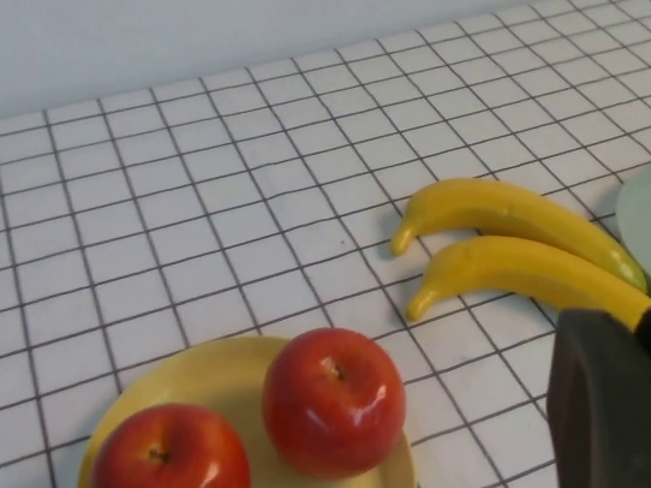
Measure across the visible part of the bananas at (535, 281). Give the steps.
Real size ≈ 13.7 cm
Edge pixels: (423, 277), (631, 285)
Size in the image = √((631 - 423)² + (285 - 277)²) = 208 px
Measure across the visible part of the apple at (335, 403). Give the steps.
Real size ≈ 7.7 cm
Edge pixels: (262, 403), (405, 403)
Size in the image = 405 - 262 = 143 px
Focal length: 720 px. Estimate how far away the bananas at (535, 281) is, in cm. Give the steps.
Depth = focal length × real size / size in the image = 720 × 13.7 / 208 = 47.4 cm
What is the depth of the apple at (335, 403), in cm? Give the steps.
Depth = focal length × real size / size in the image = 720 × 7.7 / 143 = 38.8 cm
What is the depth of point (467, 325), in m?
0.504
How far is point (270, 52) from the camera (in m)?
0.738
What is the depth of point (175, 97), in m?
0.695
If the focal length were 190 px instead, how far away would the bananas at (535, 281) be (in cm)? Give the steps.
Depth = focal length × real size / size in the image = 190 × 13.7 / 208 = 12.5 cm
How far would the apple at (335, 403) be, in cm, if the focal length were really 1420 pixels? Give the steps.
Depth = focal length × real size / size in the image = 1420 × 7.7 / 143 = 76.5 cm
